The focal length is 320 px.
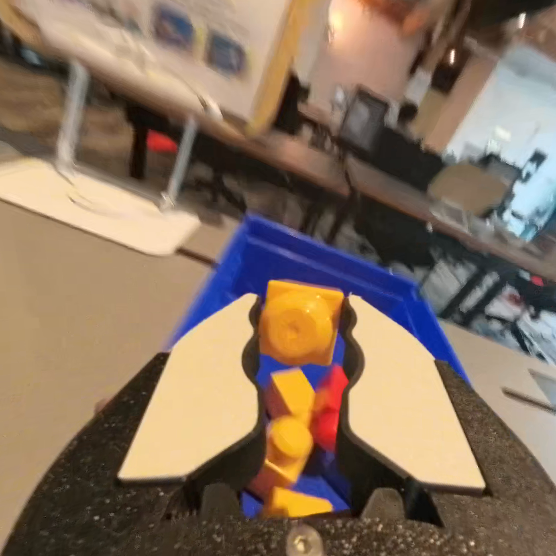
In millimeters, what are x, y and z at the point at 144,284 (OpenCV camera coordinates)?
(-141, 10, 361)

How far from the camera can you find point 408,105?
140.83 inches

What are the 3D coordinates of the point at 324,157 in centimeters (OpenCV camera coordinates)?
(30.5, -73.5, 211.6)

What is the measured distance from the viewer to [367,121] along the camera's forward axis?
2.16 meters

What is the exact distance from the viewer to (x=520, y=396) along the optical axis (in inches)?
19.38

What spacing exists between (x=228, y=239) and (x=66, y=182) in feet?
0.73

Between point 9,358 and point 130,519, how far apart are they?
0.828ft

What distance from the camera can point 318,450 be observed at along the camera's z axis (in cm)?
25.0

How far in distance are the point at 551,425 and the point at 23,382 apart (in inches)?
26.29

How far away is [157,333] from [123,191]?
0.29 m

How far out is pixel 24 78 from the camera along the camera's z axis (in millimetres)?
3603

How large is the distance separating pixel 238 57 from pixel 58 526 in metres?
0.48

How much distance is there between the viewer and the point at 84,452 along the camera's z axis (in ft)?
0.21

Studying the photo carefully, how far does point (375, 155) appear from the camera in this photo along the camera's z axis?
223.2 cm

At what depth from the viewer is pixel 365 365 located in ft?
0.28

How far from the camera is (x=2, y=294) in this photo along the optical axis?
28.8cm

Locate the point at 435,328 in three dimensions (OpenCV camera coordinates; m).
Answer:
(0.155, 0.051, 0.301)
